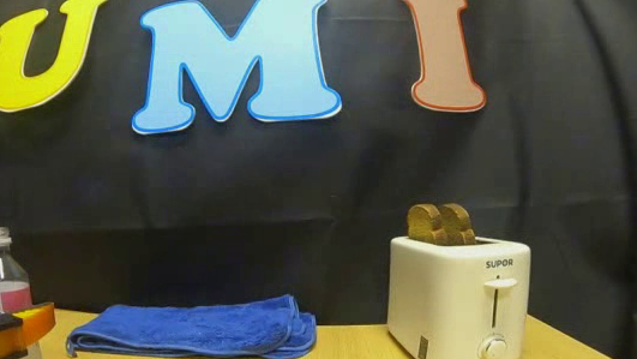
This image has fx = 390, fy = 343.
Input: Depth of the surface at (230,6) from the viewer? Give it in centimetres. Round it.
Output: 64
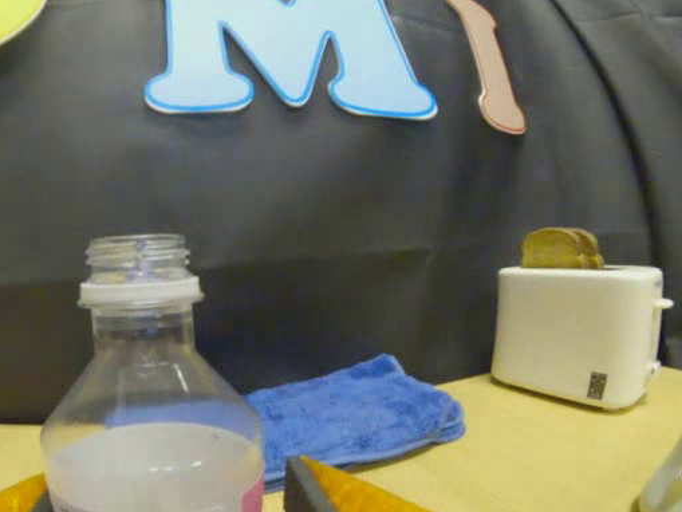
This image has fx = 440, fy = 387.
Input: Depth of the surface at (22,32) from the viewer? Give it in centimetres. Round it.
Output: 30
